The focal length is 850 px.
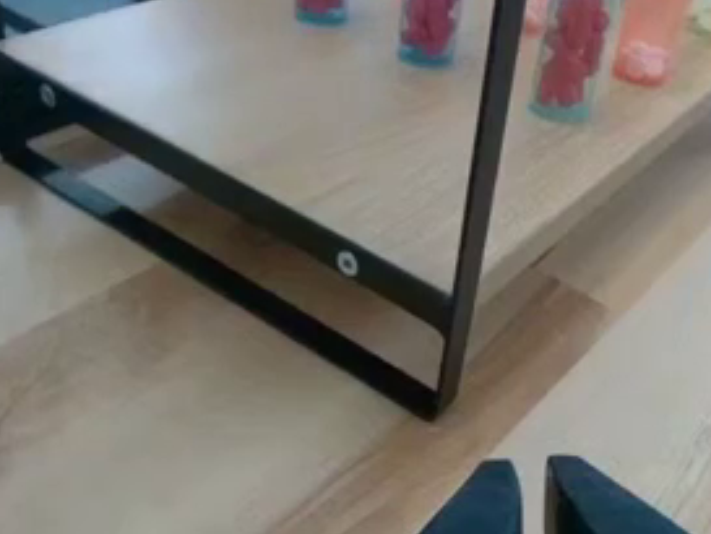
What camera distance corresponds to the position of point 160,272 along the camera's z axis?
0.283m

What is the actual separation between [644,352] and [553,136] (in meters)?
0.080

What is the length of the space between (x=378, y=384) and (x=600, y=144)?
4.54 inches

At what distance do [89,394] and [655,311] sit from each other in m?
0.186

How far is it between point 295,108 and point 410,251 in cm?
8.5

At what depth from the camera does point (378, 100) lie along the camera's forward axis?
0.296 meters

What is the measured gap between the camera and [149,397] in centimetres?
23.8

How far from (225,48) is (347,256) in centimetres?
12.6

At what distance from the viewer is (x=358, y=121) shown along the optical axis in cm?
28.3

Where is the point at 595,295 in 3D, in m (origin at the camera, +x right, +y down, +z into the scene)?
(0.085, 0.010, 0.292)

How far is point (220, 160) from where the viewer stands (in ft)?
0.832

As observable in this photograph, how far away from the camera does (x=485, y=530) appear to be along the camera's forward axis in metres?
0.079

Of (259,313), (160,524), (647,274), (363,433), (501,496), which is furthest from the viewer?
(647,274)

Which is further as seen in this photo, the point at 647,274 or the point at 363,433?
the point at 647,274

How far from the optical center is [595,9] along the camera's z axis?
0.861 ft

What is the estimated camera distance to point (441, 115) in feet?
0.957

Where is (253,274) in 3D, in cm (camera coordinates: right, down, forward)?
(-3.3, 0.3, 28.5)

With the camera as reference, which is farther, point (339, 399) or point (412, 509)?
point (339, 399)

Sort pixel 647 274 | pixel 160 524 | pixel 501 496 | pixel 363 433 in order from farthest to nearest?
pixel 647 274 → pixel 363 433 → pixel 160 524 → pixel 501 496

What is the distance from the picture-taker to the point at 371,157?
26.4 centimetres

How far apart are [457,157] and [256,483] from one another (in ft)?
0.390

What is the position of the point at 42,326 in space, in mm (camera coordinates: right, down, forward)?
(-90, 18, 257)

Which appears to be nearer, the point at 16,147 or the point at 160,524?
the point at 160,524
